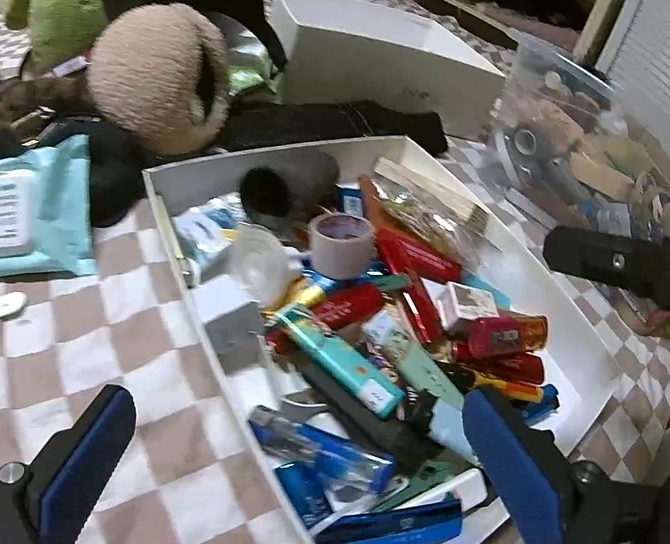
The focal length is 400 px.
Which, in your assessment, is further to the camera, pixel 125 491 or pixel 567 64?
pixel 567 64

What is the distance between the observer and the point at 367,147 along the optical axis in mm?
378

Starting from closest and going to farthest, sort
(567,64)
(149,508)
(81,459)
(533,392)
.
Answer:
(81,459) < (149,508) < (533,392) < (567,64)

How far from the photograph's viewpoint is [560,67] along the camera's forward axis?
1.100 ft

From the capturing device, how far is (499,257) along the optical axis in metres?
0.342

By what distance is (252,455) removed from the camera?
0.199 metres

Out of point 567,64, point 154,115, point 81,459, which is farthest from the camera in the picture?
point 567,64

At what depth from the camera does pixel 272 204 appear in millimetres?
292

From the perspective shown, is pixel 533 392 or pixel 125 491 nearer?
pixel 125 491

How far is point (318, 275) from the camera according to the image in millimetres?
270

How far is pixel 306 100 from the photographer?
45.2cm

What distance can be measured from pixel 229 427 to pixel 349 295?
0.110 metres

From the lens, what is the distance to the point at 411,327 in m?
0.250

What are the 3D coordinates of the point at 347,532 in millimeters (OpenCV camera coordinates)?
(9, 128, 164)

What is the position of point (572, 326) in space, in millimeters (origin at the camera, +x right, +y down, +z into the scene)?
(203, 45, 289)

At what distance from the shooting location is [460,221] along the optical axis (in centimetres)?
31.1

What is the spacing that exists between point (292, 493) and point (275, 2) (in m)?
0.601

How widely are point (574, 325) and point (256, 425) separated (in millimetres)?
264

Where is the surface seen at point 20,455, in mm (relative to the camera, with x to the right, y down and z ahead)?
(-176, 106, 152)

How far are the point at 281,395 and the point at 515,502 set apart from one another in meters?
0.157

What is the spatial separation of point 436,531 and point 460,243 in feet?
0.676

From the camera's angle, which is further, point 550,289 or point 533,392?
point 550,289

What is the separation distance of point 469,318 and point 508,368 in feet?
0.158
